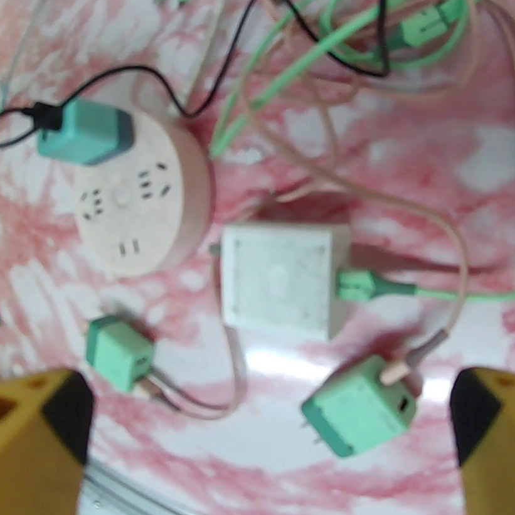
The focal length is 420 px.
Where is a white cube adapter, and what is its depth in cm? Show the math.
Pixel: (280, 281)
Opposite edges: (282, 338), (285, 223)
Size in the image = √((285 - 282)² + (338 - 223)²) = 115 px
Actual size ≈ 5.4 cm
Depth = focal length · actual size / size in the image = 420 · 5.4 / 115 = 19.7 cm
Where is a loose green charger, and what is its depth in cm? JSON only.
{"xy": [362, 413], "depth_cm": 17.3}
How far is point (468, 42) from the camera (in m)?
0.176
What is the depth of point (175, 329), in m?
0.261
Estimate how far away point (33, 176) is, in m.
0.342
